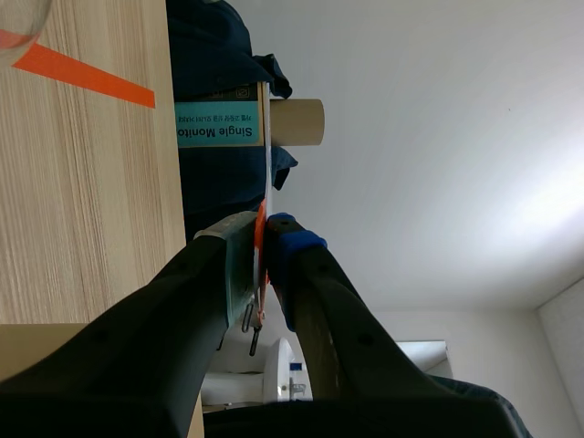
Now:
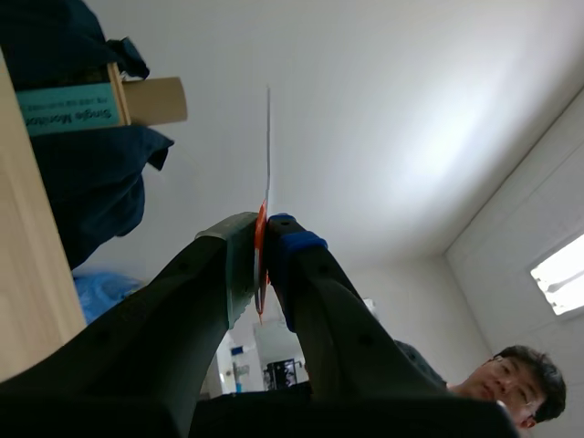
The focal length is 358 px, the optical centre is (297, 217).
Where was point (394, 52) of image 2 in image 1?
[537, 87]
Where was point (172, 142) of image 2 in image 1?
[296, 163]
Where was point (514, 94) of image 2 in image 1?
out of view
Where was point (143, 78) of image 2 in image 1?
[285, 97]
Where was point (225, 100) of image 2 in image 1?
[340, 120]
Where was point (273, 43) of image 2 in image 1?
[403, 67]
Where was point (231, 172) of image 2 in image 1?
[328, 191]
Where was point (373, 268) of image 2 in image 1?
[452, 310]
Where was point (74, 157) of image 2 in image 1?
[212, 172]
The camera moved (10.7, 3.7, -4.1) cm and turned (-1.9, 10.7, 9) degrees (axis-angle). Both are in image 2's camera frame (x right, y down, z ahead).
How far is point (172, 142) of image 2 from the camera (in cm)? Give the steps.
In image 1: (296, 163)
Lens distortion: small
Without the rotation = (296, 163) rotated by (1.9, -10.7, -9) degrees = (219, 156)
Disparity in x = 219 - 172 = 47 px
Pixels from centre = 219 - 297 = -78 px
Depth = (focal length × move right - pixels from centre × move ahead) / disparity = (358 × 10.7 - (-78) × (-4.1)) / 47 = (3830.6 - 319.8) / 47 = 3510.8 / 47 = 74.7 cm
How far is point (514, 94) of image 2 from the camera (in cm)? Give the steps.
In image 1: out of view, so can't triangulate
Depth by eye ≈ 136.4 cm
